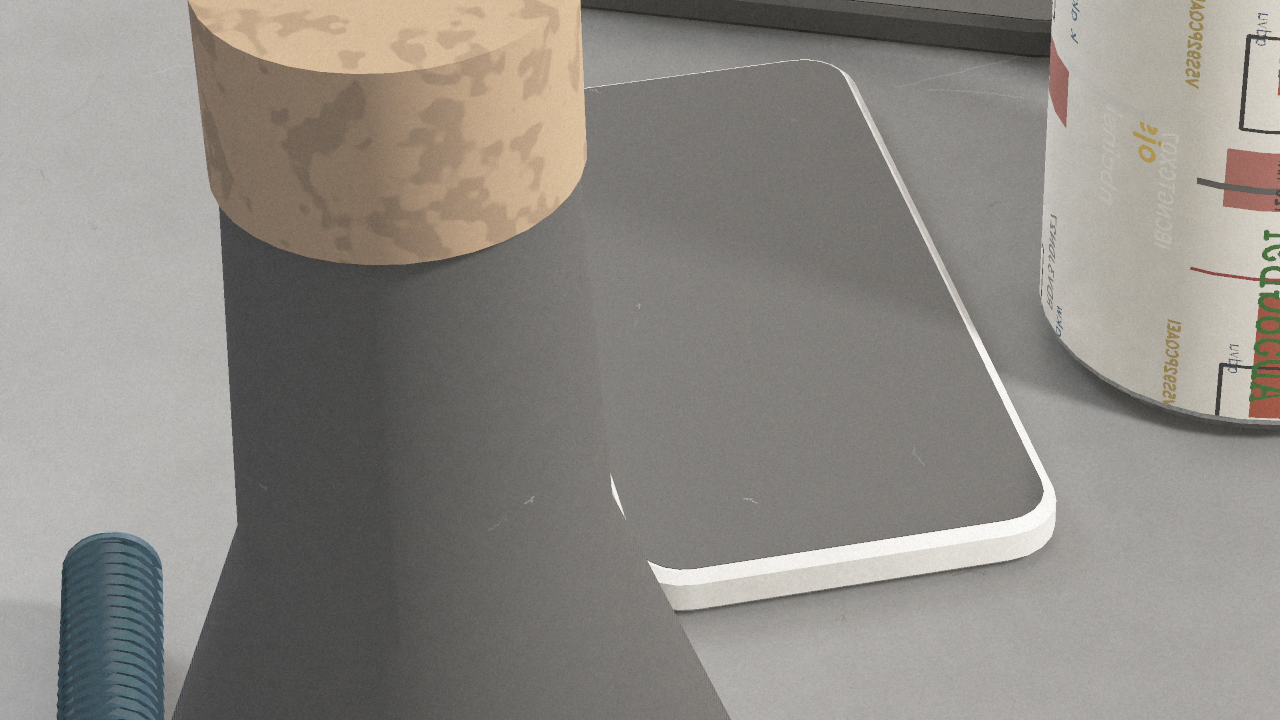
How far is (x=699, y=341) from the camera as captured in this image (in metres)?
0.62

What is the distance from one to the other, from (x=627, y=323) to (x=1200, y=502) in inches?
4.03

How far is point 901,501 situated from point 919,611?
0.76 inches

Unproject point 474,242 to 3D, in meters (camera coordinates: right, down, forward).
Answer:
(-0.013, -0.009, 0.276)

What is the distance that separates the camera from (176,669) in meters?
0.56

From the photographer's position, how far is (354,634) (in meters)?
0.30

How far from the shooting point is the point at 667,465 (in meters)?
0.59

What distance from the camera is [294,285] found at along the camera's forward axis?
0.28 meters

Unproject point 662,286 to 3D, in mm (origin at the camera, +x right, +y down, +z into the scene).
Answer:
(4, -13, 630)

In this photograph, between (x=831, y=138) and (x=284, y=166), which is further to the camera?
(x=831, y=138)

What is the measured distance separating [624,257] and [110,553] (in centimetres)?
12.2

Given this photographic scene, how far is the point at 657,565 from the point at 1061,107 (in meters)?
0.10

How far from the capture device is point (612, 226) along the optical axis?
2.116 feet

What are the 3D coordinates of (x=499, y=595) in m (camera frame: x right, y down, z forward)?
(-0.011, 0.019, 0.296)

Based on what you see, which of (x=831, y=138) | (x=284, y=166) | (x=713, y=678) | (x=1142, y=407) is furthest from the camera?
(x=831, y=138)

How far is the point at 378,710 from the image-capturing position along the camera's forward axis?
299 mm

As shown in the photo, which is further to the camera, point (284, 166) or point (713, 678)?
point (713, 678)

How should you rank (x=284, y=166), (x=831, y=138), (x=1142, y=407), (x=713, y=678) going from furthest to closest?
(x=831, y=138), (x=1142, y=407), (x=713, y=678), (x=284, y=166)

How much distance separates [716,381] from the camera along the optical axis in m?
0.61

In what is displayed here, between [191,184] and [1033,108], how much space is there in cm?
15.9

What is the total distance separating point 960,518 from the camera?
1.890 feet

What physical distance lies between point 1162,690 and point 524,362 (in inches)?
11.31
